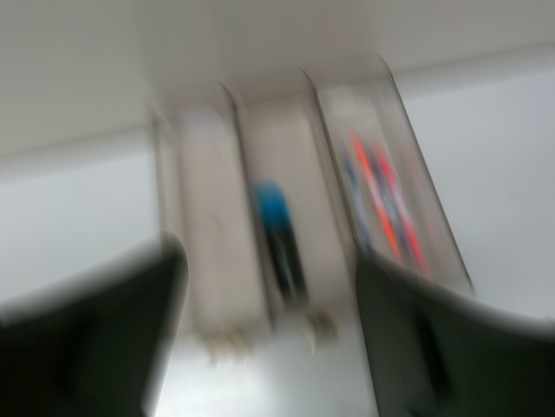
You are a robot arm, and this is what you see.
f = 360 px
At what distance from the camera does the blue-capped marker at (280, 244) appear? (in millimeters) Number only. 334
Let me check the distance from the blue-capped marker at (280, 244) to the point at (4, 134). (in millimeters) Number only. 291
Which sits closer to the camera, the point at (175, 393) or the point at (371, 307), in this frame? point at (371, 307)
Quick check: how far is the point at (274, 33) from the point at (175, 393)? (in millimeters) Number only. 322
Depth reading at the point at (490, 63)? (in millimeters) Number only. 412
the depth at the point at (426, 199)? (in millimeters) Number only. 326
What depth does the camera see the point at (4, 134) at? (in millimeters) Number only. 354
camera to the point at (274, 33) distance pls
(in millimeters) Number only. 310
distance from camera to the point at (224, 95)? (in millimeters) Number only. 356
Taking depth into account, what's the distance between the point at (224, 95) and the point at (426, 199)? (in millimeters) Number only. 215
